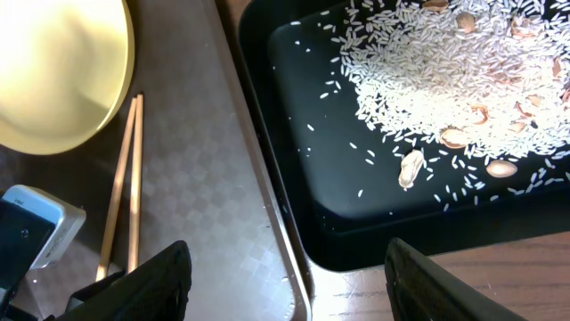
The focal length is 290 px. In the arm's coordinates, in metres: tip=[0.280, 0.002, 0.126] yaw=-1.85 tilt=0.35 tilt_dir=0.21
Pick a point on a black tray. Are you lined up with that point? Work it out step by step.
Black tray: at (349, 224)
Going straight down, the gripper lands at: (312, 183)
Gap right in the picture ≈ 0.030 m
Gap up in the picture ≈ -0.032 m
Picture right, in the arm's axes = (cos(yaw), sin(yaw)) = (cos(-1.85), sin(-1.85)) = (-0.276, -0.961)
Picture up, in the arm's axes = (-sin(yaw), cos(yaw)) = (0.961, -0.276)
Move = gap right × picture right + gap up × picture up = 0.030 × (-0.276, -0.961) + (-0.032) × (0.961, -0.276) = (-0.039, -0.020) m
Goal = tip + move = (0.280, 0.002) + (-0.039, -0.020) = (0.241, -0.018) m
Length of the move = √((-0.039)² + (-0.020)²) = 0.044 m
Lined up (within 0.02 m)? 0.044 ≥ 0.02, so no
